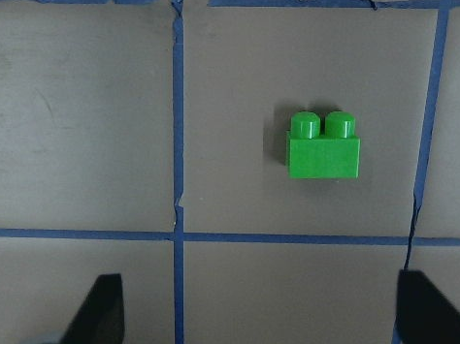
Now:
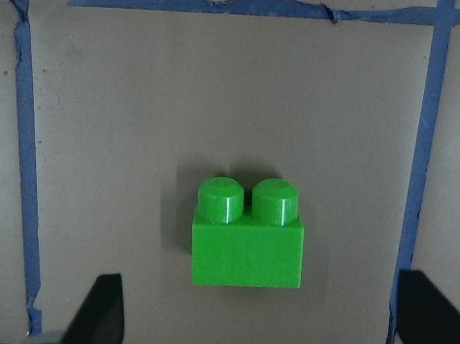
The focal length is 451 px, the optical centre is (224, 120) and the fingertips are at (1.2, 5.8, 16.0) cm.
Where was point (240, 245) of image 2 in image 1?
[320, 151]
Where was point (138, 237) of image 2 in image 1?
[248, 154]
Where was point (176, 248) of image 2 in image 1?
[272, 160]
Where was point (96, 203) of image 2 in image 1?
[221, 132]
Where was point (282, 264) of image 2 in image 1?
[347, 162]
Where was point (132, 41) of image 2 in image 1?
[247, 27]
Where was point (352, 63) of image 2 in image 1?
[387, 35]
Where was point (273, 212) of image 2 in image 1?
[340, 130]
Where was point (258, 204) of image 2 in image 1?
[330, 126]
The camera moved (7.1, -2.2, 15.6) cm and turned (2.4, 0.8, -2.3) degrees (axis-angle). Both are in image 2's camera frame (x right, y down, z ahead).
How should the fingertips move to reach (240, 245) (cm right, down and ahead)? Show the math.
Same point in image 1: (320, 151)
Lens distortion: small
With the camera's turn undone = (320, 151) rotated by (-2.4, -0.8, 2.3) degrees = (312, 174)
Shift in x = 312 - 240 = 72 px
Pixels from centre = 312 - 224 = 88 px
Depth = (focal length × move right - pixels from centre × move ahead) / shift = (451 × 7.1 - 88 × 15.6) / 72 = (3202.1 - 1372.8) / 72 = 1829.3 / 72 = 25.4 cm
Right of the camera = (x - centre x) × depth / focal length = (240 - 224) × 25.4 / 451 = 0.9 cm
Down from the camera = (y - centre y) × depth / focal length = (245 - 120) × 25.4 / 451 = 7.0 cm
From the fingertips = (right, down, depth) - fingertips = (0.9, 7.0, 25.4) - (1.2, 5.8, 16.0) = (-0.3, 1.2, 9.4) cm
Between the fingers? no
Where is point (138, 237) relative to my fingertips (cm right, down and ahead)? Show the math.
Same point in image 1: (248, 154)
Lens distortion: small
With the camera's turn undone = (248, 154) rotated by (-2.4, -0.8, 2.3) degrees = (240, 174)
Shift in x = 240 - 138 = 102 px
Pixels from centre = 240 - 224 = 16 px
Depth = (focal length × move right - pixels from centre × move ahead) / shift = (451 × 7.1 - 16 × 15.6) / 102 = (3202.1 - 249.6) / 102 = 2952.5 / 102 = 28.9 cm
Right of the camera = (x - centre x) × depth / focal length = (138 - 224) × 28.9 / 451 = -5.5 cm
Down from the camera = (y - centre y) × depth / focal length = (237 - 120) × 28.9 / 451 = 7.5 cm
From the fingertips = (right, down, depth) - fingertips = (-5.5, 7.5, 28.9) - (1.2, 5.8, 16.0) = (-6.7, 1.7, 12.9) cm
Between the fingers? no
